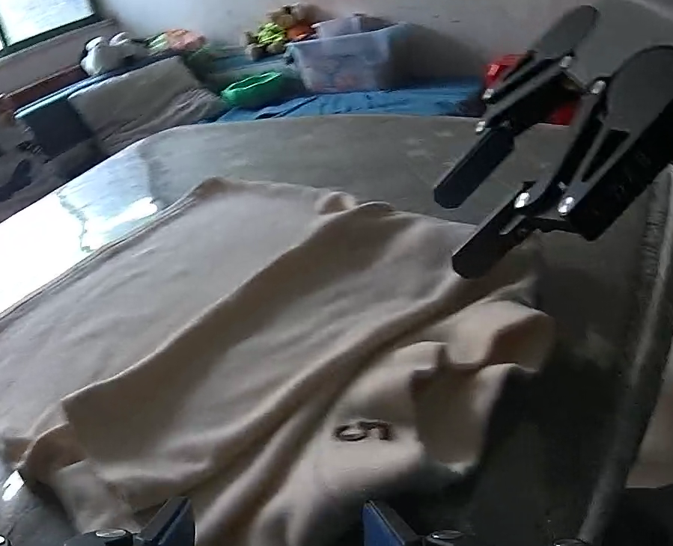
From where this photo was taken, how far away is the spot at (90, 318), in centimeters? About 32.2 centimeters.
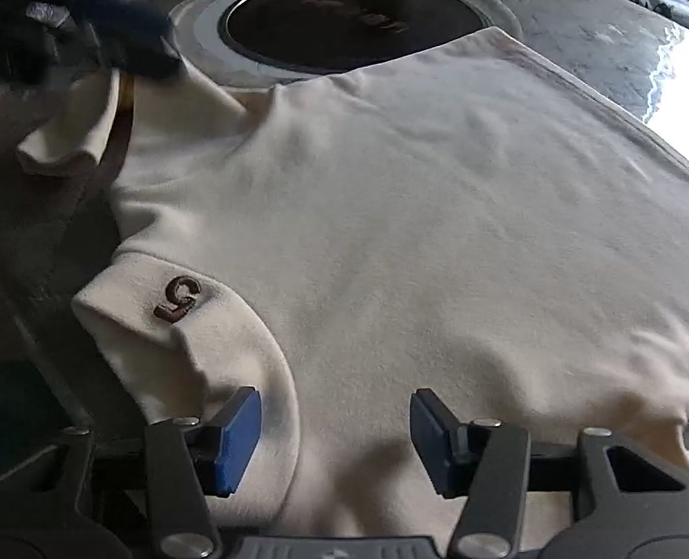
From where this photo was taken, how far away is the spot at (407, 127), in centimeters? About 27.9 centimeters.
